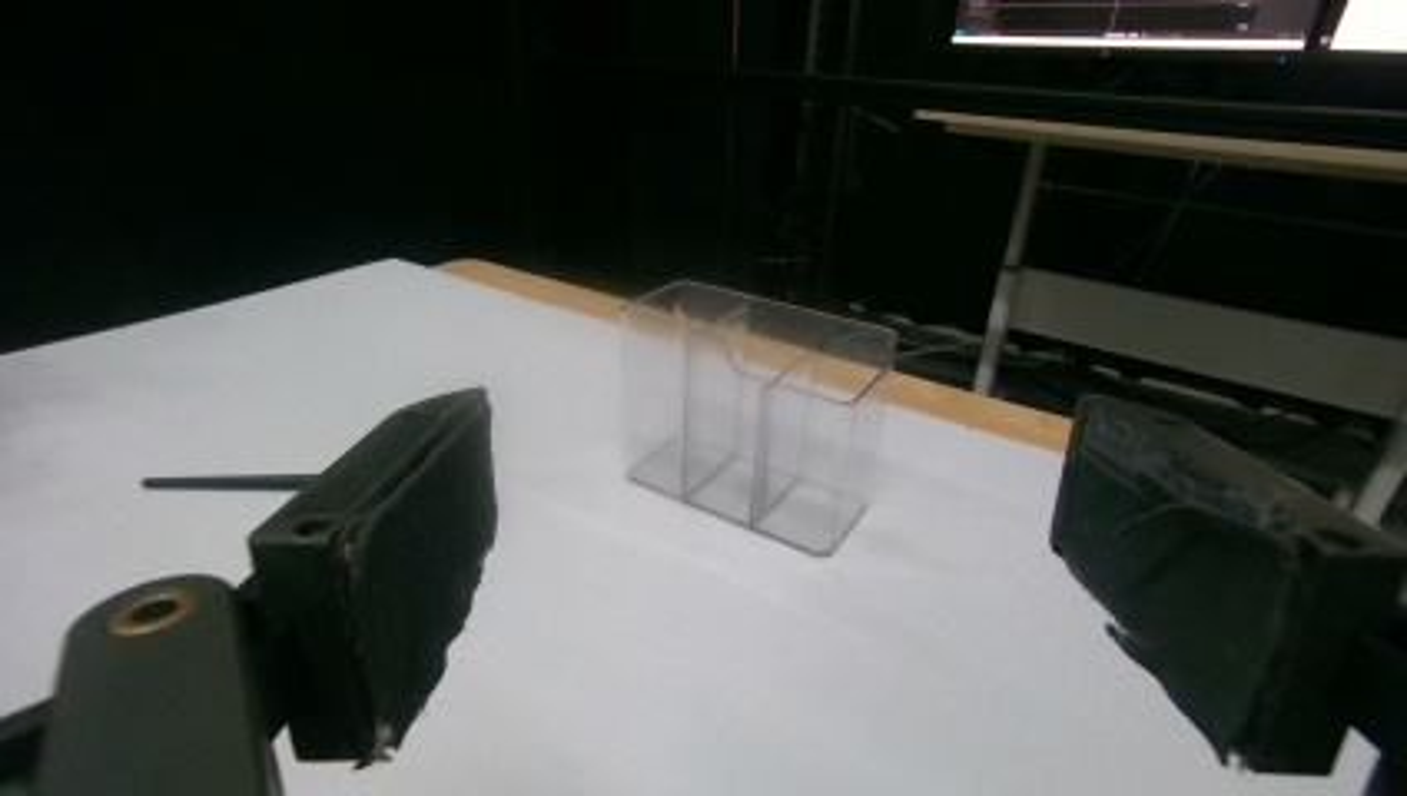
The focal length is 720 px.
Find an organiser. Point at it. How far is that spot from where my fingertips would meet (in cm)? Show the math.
Where the fingertips would meet: at (759, 439), depth ≈ 11.2 cm
Organiser: at (754, 412), depth ≈ 33.8 cm
Forward = object depth - fingertip depth = 33.8 - 11.2 = 22.6 cm
Right of the fingertips ≈ 1.6 cm
Down from the fingertips ≈ 0.1 cm
Total distance = sqrt(forward^2 + right^2 + down^2) = sqrt(22.6^2 + 1.6^2 + 0.1^2) = 22.7 cm
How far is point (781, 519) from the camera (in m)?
0.36
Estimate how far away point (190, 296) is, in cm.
109.5
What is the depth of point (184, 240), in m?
1.06
